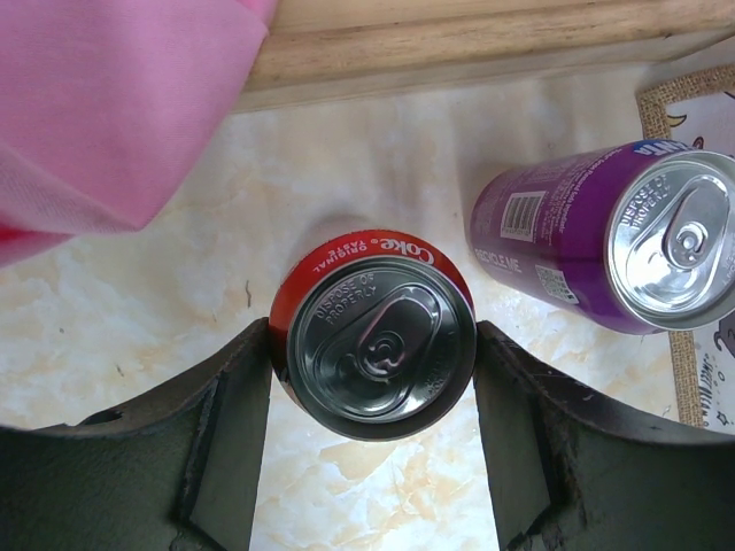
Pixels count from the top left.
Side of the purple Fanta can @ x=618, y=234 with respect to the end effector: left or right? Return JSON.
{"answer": "right"}
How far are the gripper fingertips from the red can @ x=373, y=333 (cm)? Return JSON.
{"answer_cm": 2.4}
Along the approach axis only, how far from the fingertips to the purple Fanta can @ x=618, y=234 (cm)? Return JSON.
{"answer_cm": 1.3}
